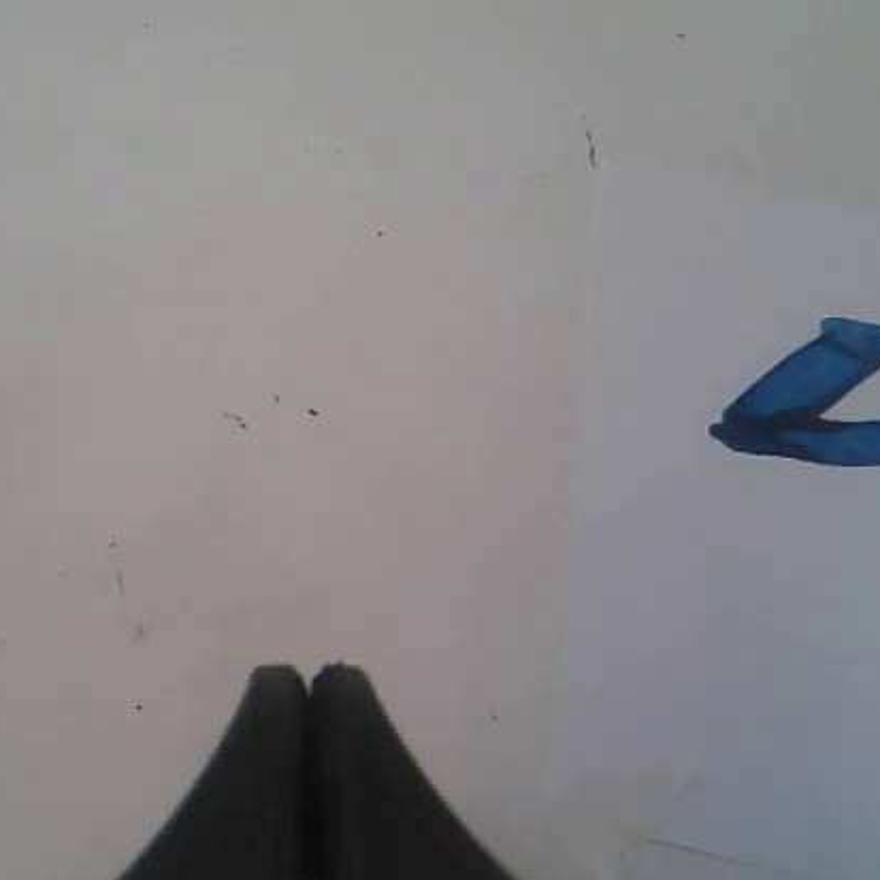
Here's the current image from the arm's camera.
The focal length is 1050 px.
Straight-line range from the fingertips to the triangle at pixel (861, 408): 30.1 cm.
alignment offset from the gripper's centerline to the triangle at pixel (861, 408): Right: 18.7 cm, down: 3.4 cm.
